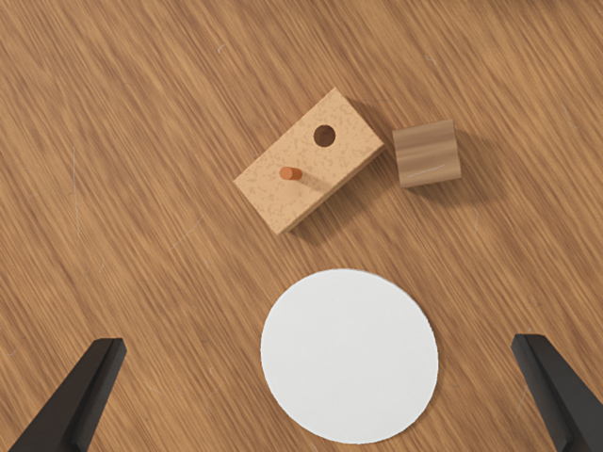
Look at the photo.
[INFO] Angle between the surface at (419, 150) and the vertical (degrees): 90°
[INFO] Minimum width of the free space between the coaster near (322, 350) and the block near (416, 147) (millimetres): 42 millimeters
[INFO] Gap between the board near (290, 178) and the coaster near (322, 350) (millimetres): 24 millimeters
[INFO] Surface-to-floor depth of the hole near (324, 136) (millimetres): 14 millimeters
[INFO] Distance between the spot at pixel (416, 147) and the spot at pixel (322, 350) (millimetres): 107 millimeters
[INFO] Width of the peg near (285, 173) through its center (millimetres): 5 millimeters
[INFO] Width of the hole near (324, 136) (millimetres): 10 millimeters
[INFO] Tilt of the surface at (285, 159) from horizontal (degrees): 0°
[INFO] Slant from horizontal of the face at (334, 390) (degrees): 0°
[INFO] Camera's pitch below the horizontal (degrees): 75°
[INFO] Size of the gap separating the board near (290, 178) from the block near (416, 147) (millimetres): 4 millimeters
